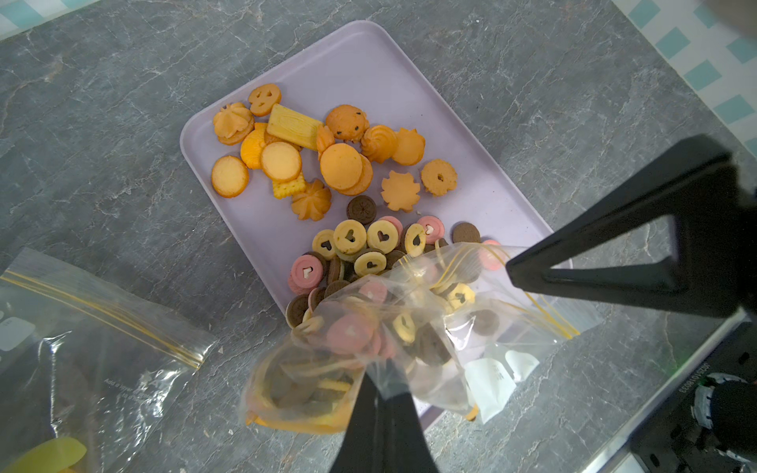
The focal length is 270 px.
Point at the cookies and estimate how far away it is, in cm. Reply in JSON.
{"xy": [353, 241], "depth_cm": 25.4}
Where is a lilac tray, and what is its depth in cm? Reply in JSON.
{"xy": [369, 62], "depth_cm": 32.8}
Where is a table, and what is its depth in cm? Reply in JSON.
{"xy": [123, 123], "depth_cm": 29.5}
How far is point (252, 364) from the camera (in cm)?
25.3
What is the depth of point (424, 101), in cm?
32.1
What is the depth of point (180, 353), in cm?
24.3
